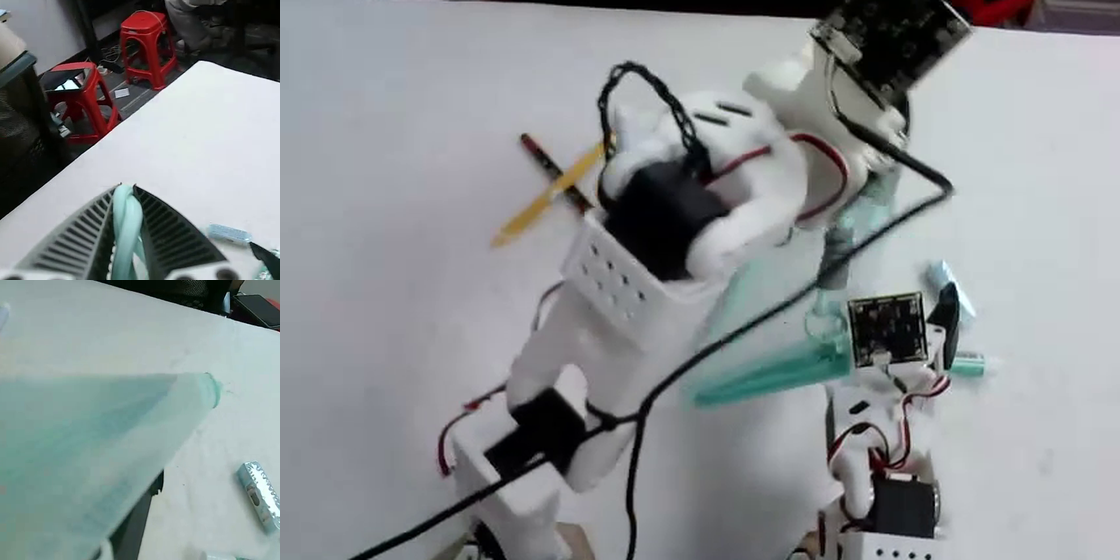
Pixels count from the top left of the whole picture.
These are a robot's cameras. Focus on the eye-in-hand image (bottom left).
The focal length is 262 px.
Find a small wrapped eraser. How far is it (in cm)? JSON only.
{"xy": [260, 494], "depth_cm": 21.0}
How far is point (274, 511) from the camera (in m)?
0.203
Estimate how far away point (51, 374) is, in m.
0.255
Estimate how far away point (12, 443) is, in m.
0.168
